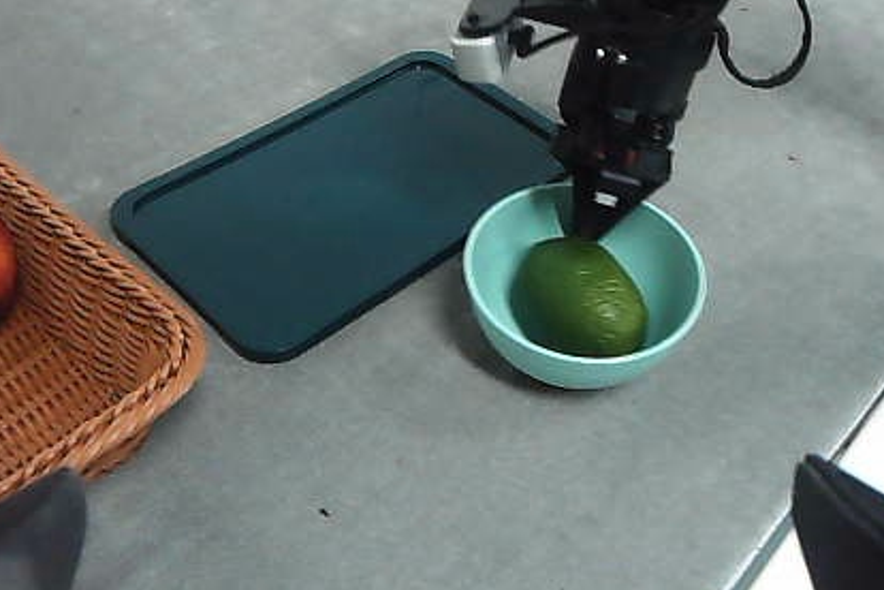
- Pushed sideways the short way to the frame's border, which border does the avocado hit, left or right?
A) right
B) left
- A)
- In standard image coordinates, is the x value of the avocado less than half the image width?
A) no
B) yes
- A)
